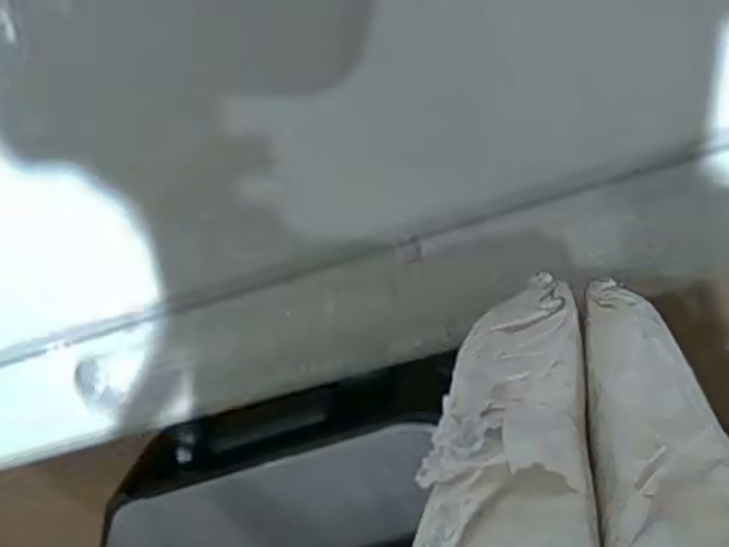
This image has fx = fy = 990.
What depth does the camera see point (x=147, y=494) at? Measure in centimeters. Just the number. 68.2
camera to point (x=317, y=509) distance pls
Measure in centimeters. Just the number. 65.1
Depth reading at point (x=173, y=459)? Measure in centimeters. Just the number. 69.6
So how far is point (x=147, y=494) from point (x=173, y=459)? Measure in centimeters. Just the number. 3.0
